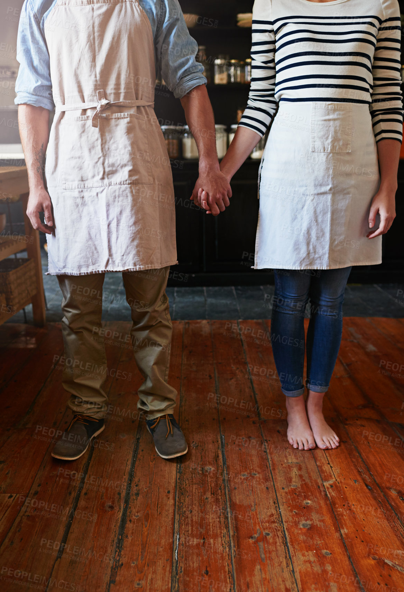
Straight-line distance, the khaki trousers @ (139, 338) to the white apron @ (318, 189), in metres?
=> approximately 0.79 m
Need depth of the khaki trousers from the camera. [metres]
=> approximately 2.23 m
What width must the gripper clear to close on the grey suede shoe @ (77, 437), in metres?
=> approximately 0.10 m
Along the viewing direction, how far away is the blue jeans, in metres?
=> approximately 2.23 m
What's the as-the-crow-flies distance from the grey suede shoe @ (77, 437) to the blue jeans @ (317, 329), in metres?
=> approximately 0.92 m
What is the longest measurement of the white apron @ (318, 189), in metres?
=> approximately 0.54 m
